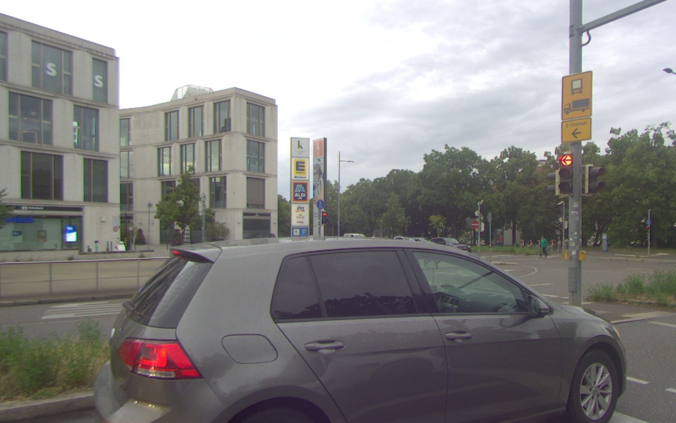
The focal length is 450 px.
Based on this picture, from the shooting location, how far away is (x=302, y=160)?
3980cm

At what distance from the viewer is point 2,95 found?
33001 mm

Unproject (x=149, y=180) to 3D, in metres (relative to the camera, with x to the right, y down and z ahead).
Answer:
(-22.96, -3.65, 56.31)

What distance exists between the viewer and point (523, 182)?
6196 centimetres

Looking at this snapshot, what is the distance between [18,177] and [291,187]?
19930mm

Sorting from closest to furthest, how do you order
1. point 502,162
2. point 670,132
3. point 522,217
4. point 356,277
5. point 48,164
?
point 356,277 < point 48,164 < point 670,132 < point 522,217 < point 502,162

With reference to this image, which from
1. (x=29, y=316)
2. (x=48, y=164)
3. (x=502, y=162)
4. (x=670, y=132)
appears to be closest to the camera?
(x=29, y=316)

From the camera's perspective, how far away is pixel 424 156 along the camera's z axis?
65434mm

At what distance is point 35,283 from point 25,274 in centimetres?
347

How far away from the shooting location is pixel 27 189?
3412cm

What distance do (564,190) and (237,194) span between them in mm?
46223

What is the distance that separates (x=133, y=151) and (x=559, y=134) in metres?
57.0

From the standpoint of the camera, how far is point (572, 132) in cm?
936

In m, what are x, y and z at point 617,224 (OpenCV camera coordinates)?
(31.16, 1.37, 49.01)

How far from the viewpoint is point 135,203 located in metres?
57.3

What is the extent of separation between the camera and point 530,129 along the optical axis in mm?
9675

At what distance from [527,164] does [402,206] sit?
18.5 meters

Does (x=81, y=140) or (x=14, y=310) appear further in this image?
(x=81, y=140)

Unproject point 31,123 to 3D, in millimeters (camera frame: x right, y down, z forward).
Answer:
(-27997, -7653, 42766)

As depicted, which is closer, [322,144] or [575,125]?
[575,125]

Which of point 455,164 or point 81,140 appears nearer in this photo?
point 81,140

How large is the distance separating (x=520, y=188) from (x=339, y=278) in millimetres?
59861

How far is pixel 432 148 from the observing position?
209 feet
